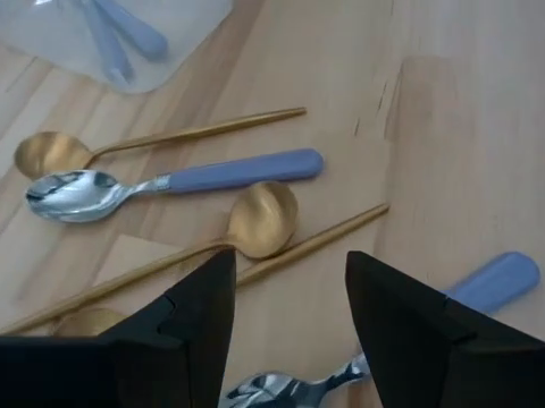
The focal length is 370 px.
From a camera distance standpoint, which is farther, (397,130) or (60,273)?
(397,130)

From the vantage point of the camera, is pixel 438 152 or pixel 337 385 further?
pixel 438 152

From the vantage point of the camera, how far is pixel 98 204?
0.201 m

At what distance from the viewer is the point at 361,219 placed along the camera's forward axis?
0.634 ft

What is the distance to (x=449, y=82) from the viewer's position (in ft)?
0.776

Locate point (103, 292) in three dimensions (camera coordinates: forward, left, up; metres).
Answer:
(0.185, 0.086, -0.046)

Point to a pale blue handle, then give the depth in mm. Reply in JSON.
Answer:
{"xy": [172, 184], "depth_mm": 207}

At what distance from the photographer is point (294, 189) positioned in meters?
0.208

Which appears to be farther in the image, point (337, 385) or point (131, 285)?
point (131, 285)

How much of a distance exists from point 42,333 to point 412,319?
184 millimetres

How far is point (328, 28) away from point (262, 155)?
0.414ft

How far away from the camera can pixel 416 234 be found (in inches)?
7.43

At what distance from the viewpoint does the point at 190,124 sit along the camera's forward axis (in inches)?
9.41

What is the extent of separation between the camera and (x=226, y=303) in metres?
0.086

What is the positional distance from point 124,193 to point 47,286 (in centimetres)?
6.4

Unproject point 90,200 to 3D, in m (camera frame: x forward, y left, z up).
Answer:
(0.200, 0.101, 0.002)

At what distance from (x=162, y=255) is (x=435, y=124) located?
17.5 cm

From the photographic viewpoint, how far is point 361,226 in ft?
0.635
